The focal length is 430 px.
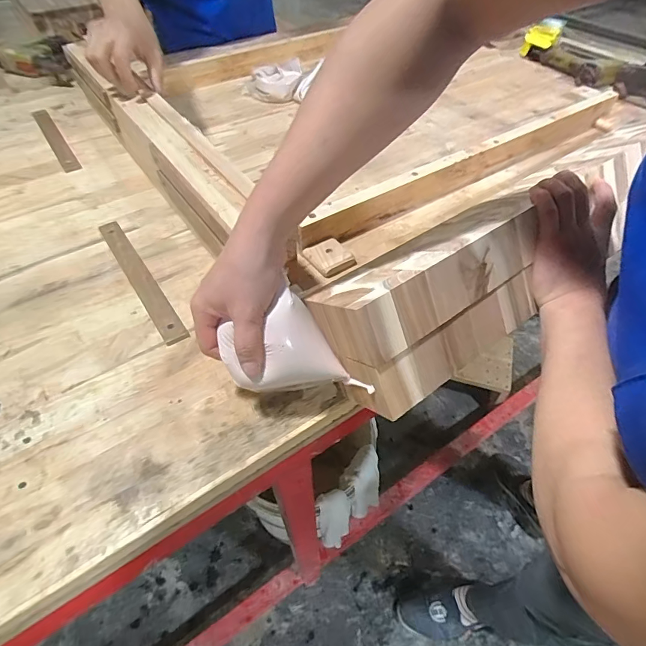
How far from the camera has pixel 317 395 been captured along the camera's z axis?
0.42m

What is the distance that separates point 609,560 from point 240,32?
1248mm

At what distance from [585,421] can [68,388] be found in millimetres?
453

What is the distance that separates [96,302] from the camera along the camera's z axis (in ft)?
1.64

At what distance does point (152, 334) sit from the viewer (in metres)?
0.47

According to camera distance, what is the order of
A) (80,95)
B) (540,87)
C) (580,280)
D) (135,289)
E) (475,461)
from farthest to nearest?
(475,461), (540,87), (80,95), (135,289), (580,280)

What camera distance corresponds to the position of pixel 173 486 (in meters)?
0.36

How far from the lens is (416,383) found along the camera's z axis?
356 mm

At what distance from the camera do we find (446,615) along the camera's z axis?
94.1 cm

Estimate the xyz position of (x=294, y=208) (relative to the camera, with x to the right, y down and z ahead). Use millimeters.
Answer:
(-22, -87, 325)

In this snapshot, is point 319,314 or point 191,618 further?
point 191,618

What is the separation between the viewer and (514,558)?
105.3cm

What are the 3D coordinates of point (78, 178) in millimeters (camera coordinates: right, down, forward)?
(-384, -228, 669)

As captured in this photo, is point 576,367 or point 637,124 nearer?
point 576,367

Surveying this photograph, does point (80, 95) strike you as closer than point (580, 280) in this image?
No

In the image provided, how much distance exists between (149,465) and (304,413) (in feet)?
0.47

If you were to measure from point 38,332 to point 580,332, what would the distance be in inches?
21.40

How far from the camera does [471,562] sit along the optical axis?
105.0 cm

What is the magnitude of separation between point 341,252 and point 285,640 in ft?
2.97

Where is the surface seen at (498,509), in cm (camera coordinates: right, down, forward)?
(46.7, 49.6, 113.2)

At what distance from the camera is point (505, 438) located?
49.63 inches

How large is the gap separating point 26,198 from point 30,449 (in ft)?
1.38

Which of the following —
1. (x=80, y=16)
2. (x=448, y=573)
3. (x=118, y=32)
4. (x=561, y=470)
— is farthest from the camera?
(x=80, y=16)
